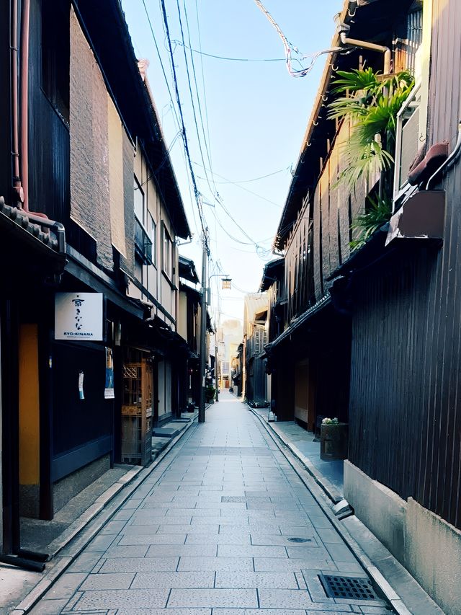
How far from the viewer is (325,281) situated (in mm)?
13297

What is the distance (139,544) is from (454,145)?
6245 millimetres

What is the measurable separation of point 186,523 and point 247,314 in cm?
5072

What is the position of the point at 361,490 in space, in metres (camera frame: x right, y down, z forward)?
(1.98, 2.78, 7.60)

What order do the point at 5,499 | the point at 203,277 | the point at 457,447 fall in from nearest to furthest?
the point at 457,447, the point at 5,499, the point at 203,277

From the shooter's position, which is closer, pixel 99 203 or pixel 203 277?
pixel 99 203

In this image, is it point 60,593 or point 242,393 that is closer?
point 60,593

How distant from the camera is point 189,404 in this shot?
1324 inches

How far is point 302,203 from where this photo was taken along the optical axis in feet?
62.5

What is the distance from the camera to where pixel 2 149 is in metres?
5.60

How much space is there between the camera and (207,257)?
87.9 ft

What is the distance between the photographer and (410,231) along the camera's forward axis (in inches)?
202

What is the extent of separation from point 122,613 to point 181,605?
22.6 inches

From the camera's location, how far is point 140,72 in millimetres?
11594

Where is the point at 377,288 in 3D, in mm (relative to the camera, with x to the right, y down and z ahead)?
(2164, -287, 7391)

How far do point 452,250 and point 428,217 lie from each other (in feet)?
1.57

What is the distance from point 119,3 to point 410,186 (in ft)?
20.0

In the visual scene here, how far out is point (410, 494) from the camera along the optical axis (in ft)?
18.9

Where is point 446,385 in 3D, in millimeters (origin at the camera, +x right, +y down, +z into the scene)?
(2108, 760, 4891)

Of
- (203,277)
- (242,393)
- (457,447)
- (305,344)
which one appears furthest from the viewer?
(242,393)

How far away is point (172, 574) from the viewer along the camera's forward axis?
573 centimetres

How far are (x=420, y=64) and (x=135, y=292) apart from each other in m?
9.05

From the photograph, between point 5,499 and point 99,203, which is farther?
point 99,203
